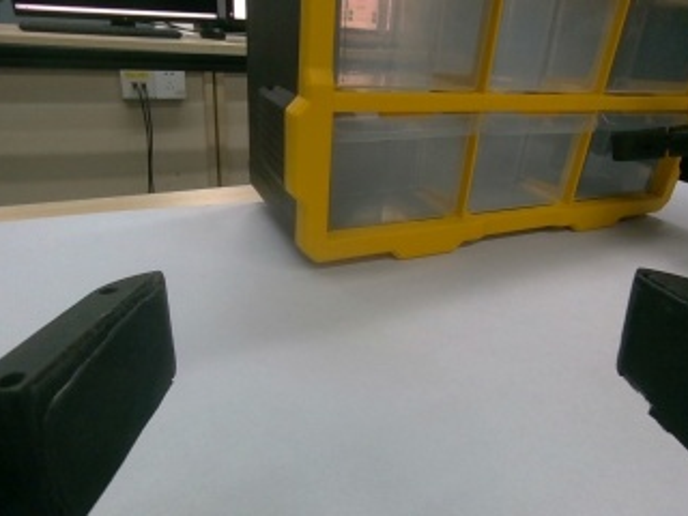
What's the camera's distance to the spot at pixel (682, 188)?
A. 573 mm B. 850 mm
A.
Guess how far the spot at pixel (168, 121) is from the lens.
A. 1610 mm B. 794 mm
A.
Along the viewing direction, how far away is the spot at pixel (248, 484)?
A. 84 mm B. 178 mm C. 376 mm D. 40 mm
B.
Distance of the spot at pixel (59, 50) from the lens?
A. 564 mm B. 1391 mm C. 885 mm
B.
